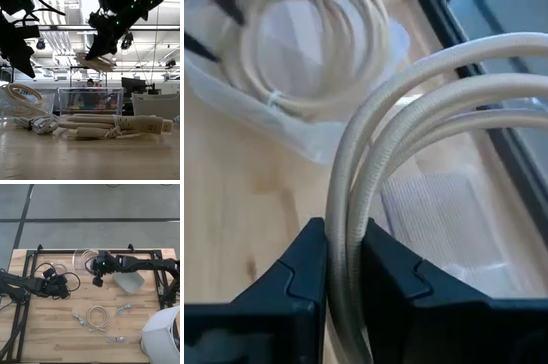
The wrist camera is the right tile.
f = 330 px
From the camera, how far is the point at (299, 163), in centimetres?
32.0 cm
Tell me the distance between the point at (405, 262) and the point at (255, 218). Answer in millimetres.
233 mm
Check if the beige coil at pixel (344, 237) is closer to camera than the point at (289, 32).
Yes
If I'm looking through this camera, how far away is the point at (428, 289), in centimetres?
6.7 cm
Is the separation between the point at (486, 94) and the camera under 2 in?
No
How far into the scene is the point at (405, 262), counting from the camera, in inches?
3.1 in
